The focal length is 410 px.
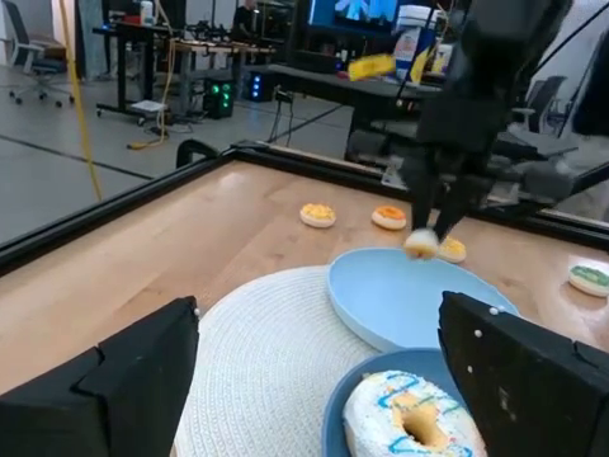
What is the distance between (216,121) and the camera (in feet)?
15.337

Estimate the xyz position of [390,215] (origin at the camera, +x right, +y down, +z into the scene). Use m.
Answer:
(0.126, -0.020, 0.623)

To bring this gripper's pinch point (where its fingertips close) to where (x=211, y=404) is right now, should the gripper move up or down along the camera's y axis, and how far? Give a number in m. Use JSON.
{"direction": "down", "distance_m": 0.098}

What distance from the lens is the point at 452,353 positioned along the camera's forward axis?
100 millimetres

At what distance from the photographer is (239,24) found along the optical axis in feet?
14.966

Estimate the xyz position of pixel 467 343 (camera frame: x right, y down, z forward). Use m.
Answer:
(0.036, 0.026, 0.094)

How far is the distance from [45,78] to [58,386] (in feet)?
18.642

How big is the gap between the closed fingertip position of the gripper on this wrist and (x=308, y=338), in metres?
0.250

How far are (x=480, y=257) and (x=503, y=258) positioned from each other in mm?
36

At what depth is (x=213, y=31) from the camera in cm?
438.7

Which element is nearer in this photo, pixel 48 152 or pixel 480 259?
pixel 480 259

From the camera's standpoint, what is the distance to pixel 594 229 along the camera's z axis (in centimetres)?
72.3

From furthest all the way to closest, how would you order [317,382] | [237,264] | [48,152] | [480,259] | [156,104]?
1. [156,104]
2. [48,152]
3. [480,259]
4. [237,264]
5. [317,382]

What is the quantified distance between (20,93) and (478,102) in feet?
16.977

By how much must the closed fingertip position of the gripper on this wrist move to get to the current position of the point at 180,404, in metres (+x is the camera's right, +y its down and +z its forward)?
(-0.030, 0.019, -0.021)

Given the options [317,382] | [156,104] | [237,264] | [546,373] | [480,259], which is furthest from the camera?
[156,104]

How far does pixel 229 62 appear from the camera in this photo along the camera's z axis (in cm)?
486.7

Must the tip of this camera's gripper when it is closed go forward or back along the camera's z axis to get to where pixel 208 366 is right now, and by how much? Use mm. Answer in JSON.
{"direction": "forward", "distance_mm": 190}

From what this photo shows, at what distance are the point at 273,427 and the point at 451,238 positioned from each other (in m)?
0.445

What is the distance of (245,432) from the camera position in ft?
0.839

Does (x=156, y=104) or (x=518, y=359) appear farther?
(x=156, y=104)

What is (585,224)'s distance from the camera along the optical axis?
28.88 inches

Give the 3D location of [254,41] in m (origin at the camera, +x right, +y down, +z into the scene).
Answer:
(-0.574, -2.118, 4.625)

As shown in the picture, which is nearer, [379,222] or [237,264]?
[237,264]

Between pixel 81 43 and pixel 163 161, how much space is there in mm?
2558

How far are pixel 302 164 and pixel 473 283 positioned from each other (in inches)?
16.48

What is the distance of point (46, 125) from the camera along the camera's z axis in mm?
3557
